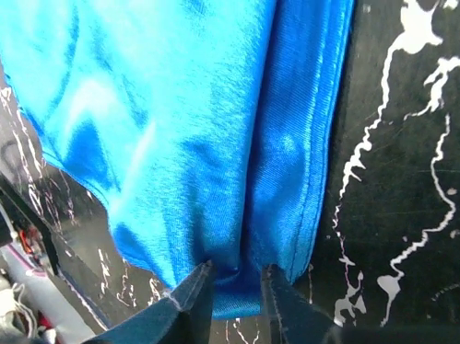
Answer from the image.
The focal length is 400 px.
[request] Test item: indicate whether the cloth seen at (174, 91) is located left or right of the gripper.
[reply] Left
[request] After going 2 centimetres forward, am I still short of the cloth? Yes or no?
[reply] Yes
